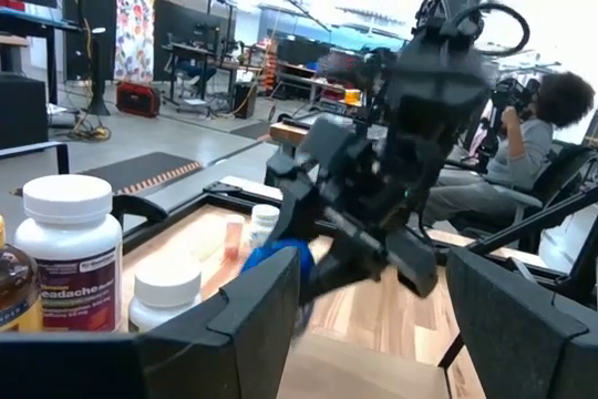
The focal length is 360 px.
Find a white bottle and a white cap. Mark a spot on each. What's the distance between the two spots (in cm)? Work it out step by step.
White bottle: at (166, 280), depth ≈ 24.1 cm
White cap: at (65, 198), depth ≈ 24.2 cm
Offset in the image plane ≈ 8.9 cm
Depth offset = 24.2 - 24.1 = 0.1 cm
Straight-line distance = sqrt(offset in the image plane^2 + depth offset^2) = sqrt(8.9^2 + 0.1^2) = 8.9 cm
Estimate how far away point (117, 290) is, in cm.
29.2
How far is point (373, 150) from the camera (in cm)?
28.4
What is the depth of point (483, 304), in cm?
8.4
